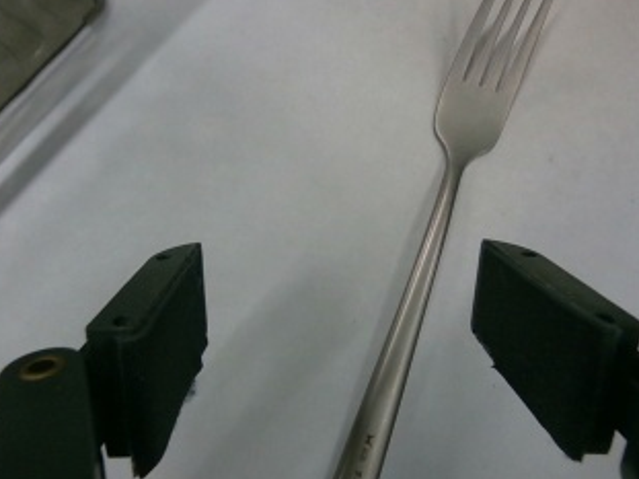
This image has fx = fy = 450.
camera-to-surface at (93, 229) minus camera-to-surface at (561, 282), in m?
Approximately 0.07 metres.
please estimate depth for the fork located at (444, 188)
Answer in m.
Its depth is about 0.15 metres.
Calculate the distance from the fork located at (444, 188) to the surface at (307, 77). Answer in m.
Somewhere around 0.06 metres.
